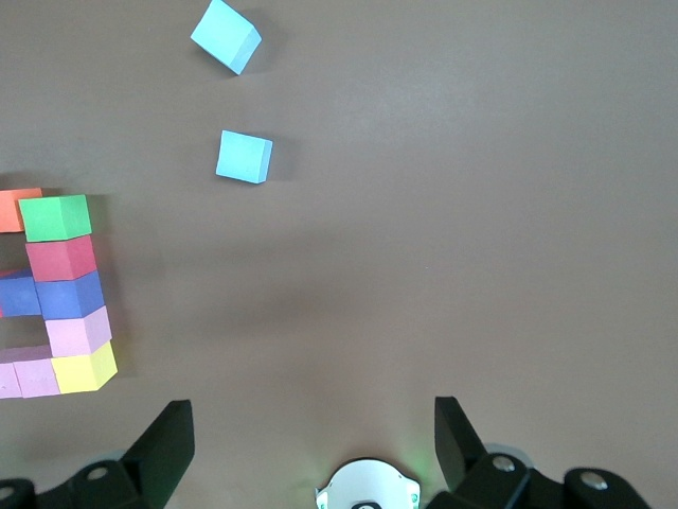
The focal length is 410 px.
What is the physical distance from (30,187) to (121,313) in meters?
0.239

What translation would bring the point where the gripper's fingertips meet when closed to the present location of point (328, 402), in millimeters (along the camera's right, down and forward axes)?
(-11, 194, 546)

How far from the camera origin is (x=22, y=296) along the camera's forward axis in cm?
61.0

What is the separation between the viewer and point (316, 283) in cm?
66.2

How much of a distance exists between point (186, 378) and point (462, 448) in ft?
2.220

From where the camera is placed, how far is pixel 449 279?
0.658 m

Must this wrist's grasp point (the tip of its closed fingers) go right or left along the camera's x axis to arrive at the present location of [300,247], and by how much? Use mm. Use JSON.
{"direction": "left", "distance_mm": 54}

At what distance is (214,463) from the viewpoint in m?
0.740

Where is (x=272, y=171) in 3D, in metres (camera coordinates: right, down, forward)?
(-0.104, -0.129, 0.623)

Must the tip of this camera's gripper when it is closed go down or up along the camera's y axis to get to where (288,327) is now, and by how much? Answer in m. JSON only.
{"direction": "down", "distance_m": 0.058}

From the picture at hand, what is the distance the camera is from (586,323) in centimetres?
67.3

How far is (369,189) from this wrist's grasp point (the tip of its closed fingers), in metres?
0.494

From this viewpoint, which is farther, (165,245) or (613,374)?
(613,374)

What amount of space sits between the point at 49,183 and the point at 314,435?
1.961 ft

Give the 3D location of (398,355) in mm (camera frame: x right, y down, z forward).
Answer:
(97, 167, 689)

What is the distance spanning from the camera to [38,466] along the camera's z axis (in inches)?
29.31

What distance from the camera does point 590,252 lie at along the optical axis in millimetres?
646

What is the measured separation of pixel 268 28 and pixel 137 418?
0.678 m

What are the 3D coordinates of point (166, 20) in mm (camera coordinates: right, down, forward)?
(-247, -333, 575)

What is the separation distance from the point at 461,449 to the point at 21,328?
0.810 m

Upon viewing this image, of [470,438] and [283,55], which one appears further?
[283,55]

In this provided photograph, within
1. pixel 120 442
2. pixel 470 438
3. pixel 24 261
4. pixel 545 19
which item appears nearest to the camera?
pixel 470 438

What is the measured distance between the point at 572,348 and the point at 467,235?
26.9 centimetres

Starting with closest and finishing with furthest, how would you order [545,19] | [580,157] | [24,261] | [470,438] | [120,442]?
[470,438] < [545,19] < [580,157] < [24,261] < [120,442]

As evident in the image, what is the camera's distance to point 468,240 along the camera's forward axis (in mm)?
644

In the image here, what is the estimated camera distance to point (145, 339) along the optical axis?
0.687 metres

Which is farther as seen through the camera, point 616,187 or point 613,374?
point 613,374
